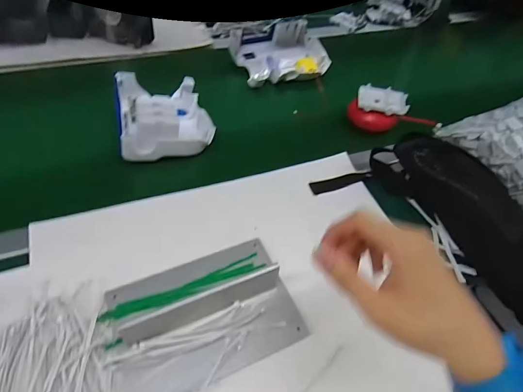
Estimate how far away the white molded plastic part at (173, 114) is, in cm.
61.0
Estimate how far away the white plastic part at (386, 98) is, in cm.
64.7
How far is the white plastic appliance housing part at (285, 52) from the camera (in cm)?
76.0
